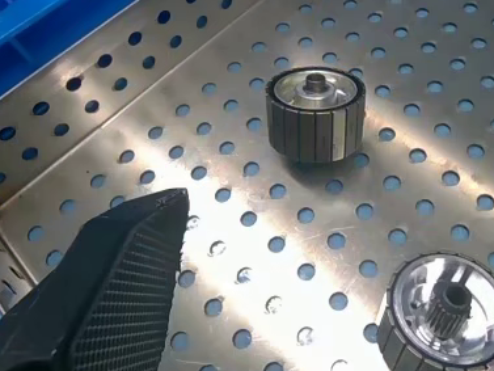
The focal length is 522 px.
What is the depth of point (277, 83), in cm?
20.2
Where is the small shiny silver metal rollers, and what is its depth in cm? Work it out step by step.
Position in the image: (312, 110)
Opposite edges: (315, 68), (315, 164)
Apparent size = 164 − 68 = 96 px
True size ≈ 3.7 cm
Distance from the camera = focal length × true size ÷ apparent size = 522 × 3.7 ÷ 96 = 20.1 cm
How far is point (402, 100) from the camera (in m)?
0.225
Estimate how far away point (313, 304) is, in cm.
18.4
